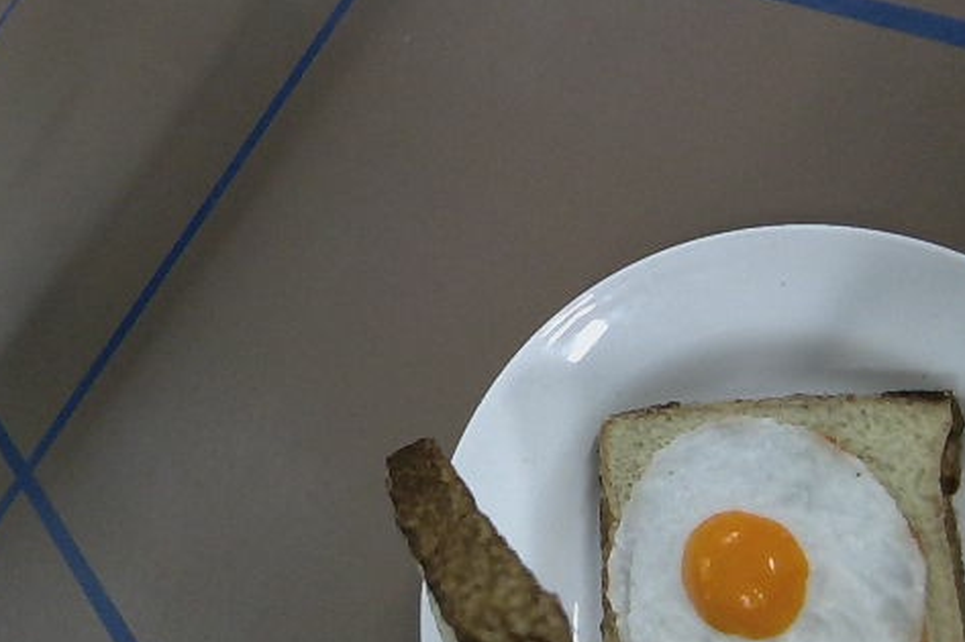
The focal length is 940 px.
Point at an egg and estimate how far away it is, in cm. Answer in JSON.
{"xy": [770, 567], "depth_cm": 25.8}
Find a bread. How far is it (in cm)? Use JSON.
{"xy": [511, 628], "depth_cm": 13.8}
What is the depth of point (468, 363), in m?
0.39
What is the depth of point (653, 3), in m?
0.41
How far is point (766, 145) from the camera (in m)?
0.35
